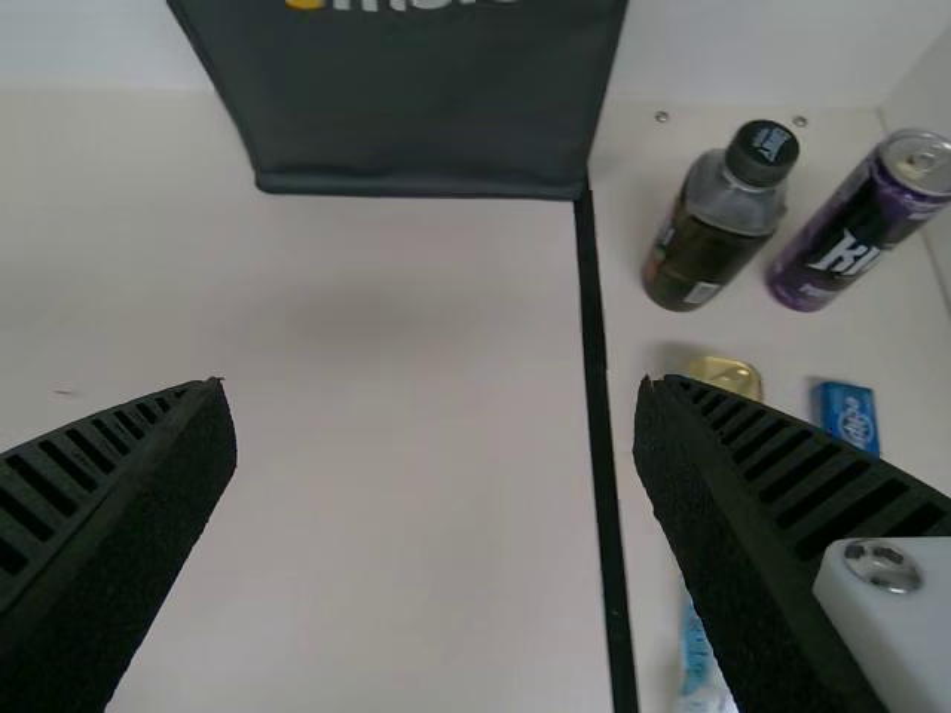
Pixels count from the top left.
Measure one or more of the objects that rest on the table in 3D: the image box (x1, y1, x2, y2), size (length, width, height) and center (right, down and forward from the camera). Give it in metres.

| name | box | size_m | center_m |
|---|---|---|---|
| plastic bottle | [643, 120, 799, 312] | [0.063, 0.052, 0.167] | [0.169, -0.088, 0.427] |

